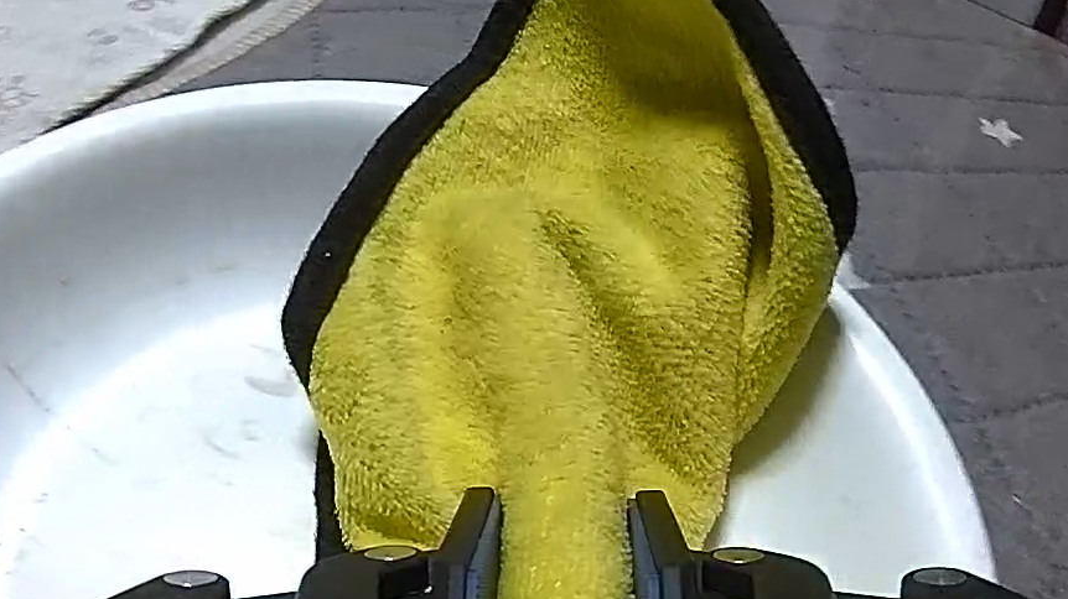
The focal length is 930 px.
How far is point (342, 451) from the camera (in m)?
0.151
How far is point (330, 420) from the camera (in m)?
0.154
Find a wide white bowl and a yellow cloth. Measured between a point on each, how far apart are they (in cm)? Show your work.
Wide white bowl: at (78, 310), depth ≈ 18.6 cm
Yellow cloth: at (587, 282), depth ≈ 16.6 cm
Gap in the image plane ≈ 11.3 cm
Depth gap = 18.6 − 16.6 = 2.0 cm
Total distance = √(gap in the image plane² + depth gap²) = √(11.3² + 2.0²) = 11.5 cm
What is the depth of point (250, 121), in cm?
20.5
